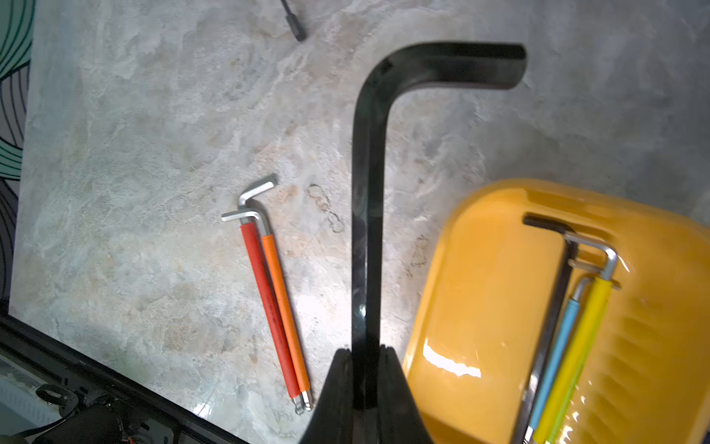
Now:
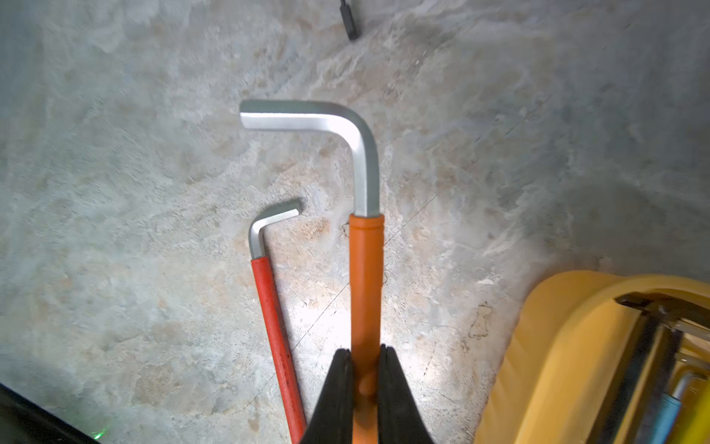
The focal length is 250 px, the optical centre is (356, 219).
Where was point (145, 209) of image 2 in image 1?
[161, 195]
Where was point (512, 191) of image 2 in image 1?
[434, 141]
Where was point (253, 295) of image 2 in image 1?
[245, 253]
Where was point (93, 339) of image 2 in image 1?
[131, 302]
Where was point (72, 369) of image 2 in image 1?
[118, 328]
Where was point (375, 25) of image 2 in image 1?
[318, 26]
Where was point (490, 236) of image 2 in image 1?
[420, 181]
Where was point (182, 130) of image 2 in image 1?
[183, 130]
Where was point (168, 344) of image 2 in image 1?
[185, 300]
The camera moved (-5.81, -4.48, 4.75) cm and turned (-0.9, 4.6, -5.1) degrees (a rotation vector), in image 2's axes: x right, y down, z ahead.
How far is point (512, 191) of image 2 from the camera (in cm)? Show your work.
Match in image 1: (434, 141)
Lens distortion: small
Without the rotation = (434, 141) rotated by (0.9, -4.6, 5.1) degrees = (419, 145)
Parallax in x = 419 − 512 = -93 px
Pixels from centre = 419 − 356 = 63 px
Depth = (focal length × move right − pixels from centre × move ahead) / parallax = (250 × (-5.81) − 63 × 4.75) / (-93) = (-1452.5 − 299.25) / (-93) = -1751.75 / (-93) = 18.8 cm
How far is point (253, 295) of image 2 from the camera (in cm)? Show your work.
Match in image 1: (245, 253)
Lens distortion: small
Without the rotation = (245, 253) rotated by (0.9, -4.6, 5.1) degrees = (218, 239)
Parallax in y = 239 − 295 = -56 px
Pixels from centre = 239 − 219 = 20 px
Depth = (focal length × move down − pixels from centre × move ahead) / parallax = (250 × (-4.48) − 20 × 4.75) / (-56) = (-1120 − 95) / (-56) = -1215 / (-56) = 21.7 cm
